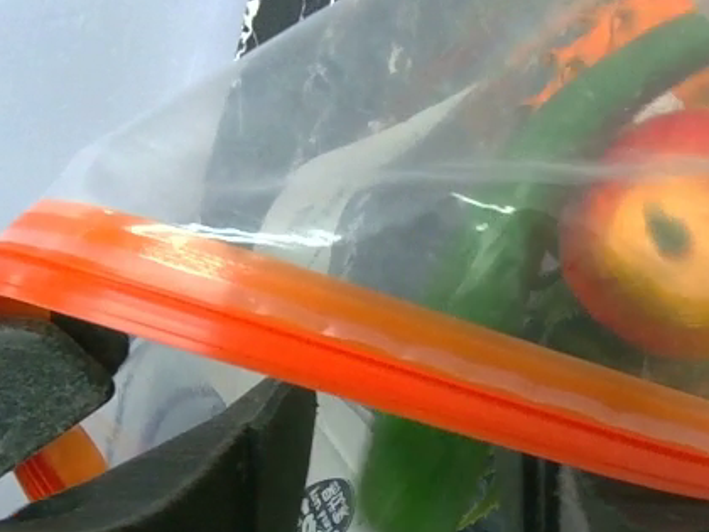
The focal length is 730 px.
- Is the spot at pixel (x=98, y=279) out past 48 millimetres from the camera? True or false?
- True.
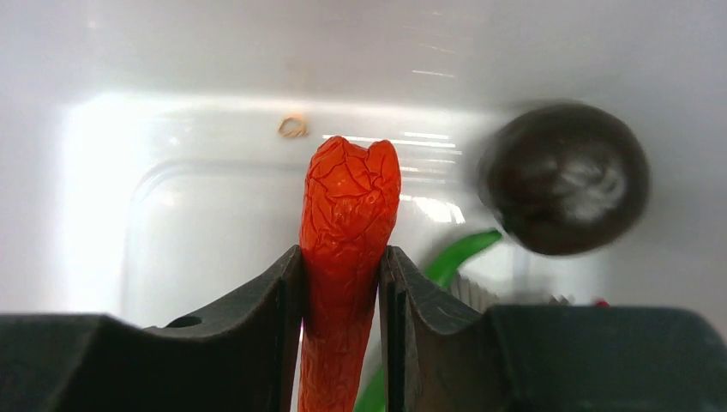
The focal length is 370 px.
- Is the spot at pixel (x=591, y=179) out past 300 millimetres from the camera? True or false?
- False.
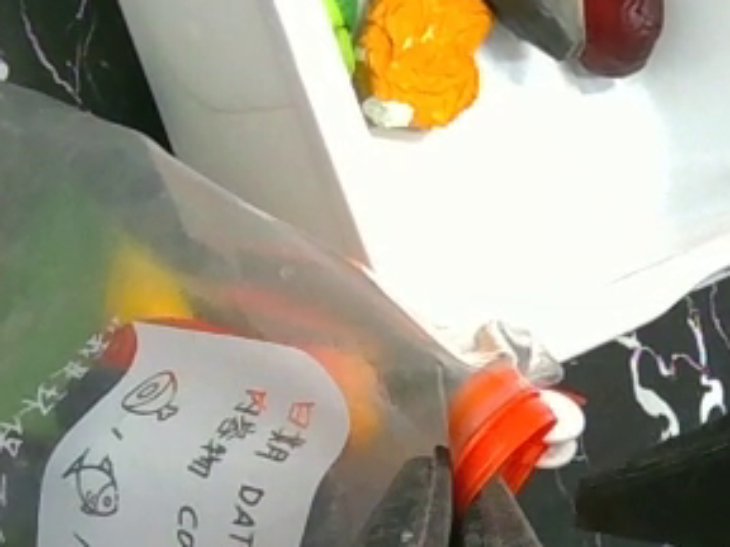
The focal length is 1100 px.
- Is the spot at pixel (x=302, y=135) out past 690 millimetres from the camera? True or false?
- False.
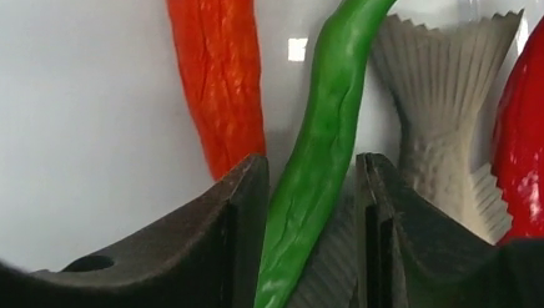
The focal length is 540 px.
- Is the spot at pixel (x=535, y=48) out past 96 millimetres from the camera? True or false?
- True.
